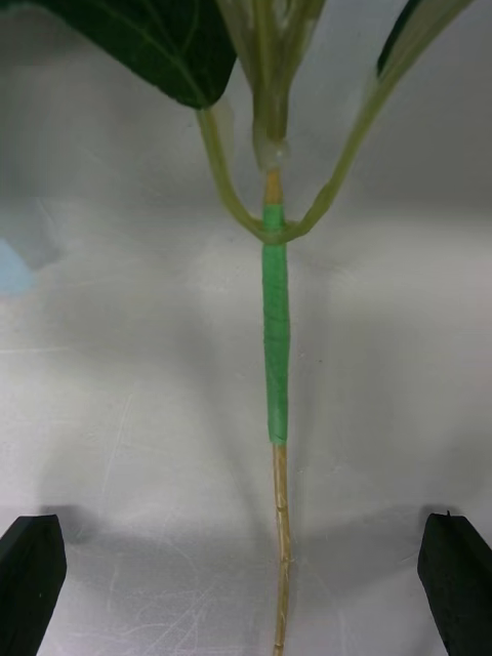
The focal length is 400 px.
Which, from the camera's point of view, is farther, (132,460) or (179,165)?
(132,460)

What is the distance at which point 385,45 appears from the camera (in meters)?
0.072

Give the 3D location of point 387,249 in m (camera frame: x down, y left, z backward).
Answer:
(-0.017, -0.030, -0.084)

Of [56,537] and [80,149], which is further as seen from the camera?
[56,537]

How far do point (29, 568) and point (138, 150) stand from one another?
91 millimetres

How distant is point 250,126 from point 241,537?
10.1cm

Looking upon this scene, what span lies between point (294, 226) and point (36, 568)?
0.094 m

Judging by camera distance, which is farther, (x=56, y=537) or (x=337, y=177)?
(x=56, y=537)

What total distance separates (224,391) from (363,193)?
2.07 inches

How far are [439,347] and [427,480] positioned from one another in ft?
0.120

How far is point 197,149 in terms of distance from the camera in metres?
0.078

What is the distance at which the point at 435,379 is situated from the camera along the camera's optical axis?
94 millimetres

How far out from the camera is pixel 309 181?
80mm

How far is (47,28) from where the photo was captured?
0.235ft

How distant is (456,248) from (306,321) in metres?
0.035

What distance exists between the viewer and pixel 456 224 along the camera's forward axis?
0.083 m

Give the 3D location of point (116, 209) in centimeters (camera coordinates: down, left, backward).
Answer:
(-2.4, 2.6, -8.2)

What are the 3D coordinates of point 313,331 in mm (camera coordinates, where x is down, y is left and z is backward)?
(1, -15, -90)

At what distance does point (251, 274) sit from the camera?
0.086 m

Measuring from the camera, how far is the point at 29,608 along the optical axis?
8.5 centimetres

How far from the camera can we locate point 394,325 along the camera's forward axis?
0.090 metres
